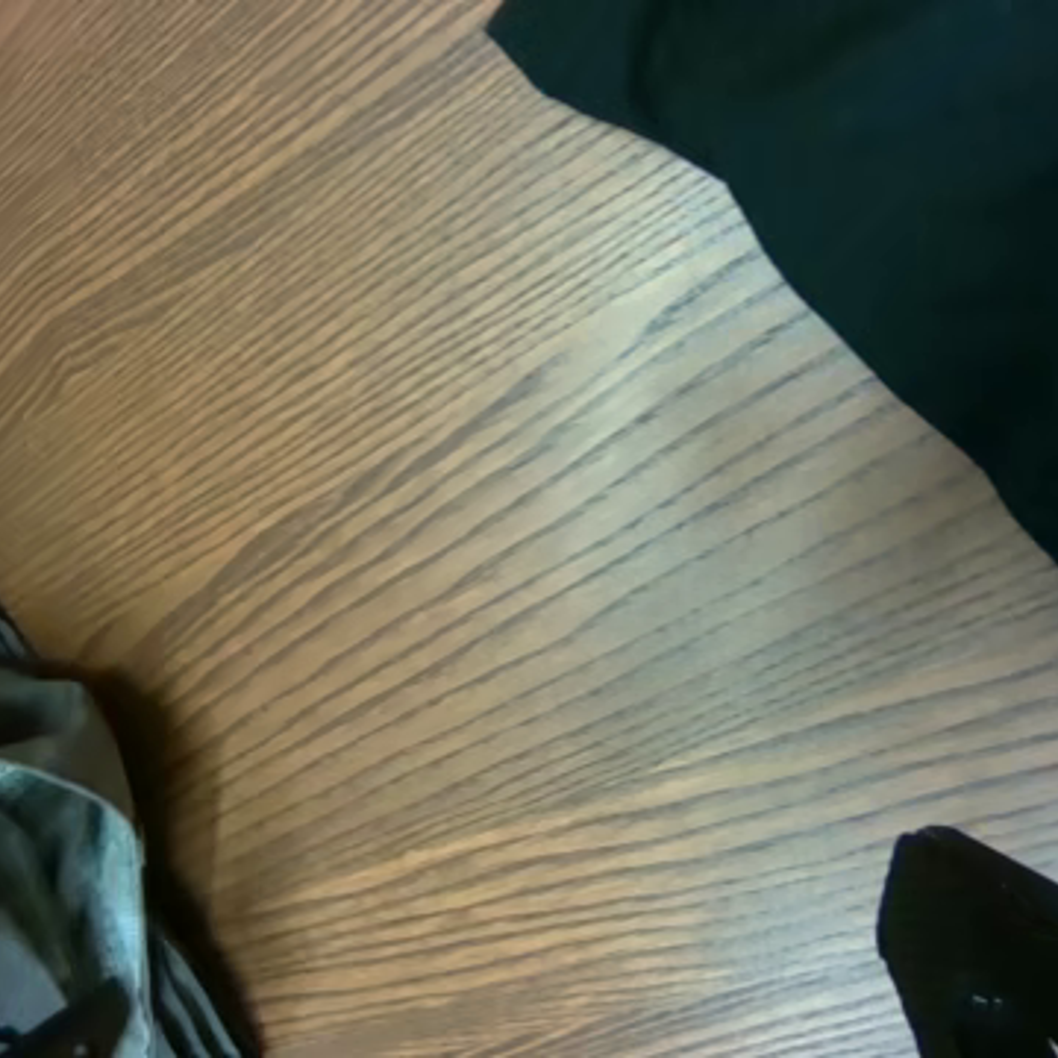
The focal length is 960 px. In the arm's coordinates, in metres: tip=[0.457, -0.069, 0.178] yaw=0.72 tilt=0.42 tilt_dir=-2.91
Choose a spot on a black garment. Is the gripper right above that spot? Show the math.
Black garment: pixel (921, 130)
Going straight down, the gripper lands at: (691, 508)
Error right in the image ≈ 0.046 m
Error up in the image ≈ 0.092 m
Image right, in the arm's axes = (cos(yaw), sin(yaw)) = (cos(0.72), sin(0.72)) = (0.752, 0.659)
Image up, in the arm's axes = (-sin(yaw), cos(yaw)) = (-0.659, 0.752)
Move = error right × image right + error up × image up = 0.046 × (0.752, 0.659) + 0.092 × (-0.659, 0.752) = (-0.026, 0.099) m
Goal = tip + move = (0.457, -0.069) + (-0.026, 0.099) = (0.431, 0.030) m
Distance to move = √((-0.026)² + 0.099²) = 0.102 m
Lined up (within 0.02 m)? 0.102 ≥ 0.02, so no
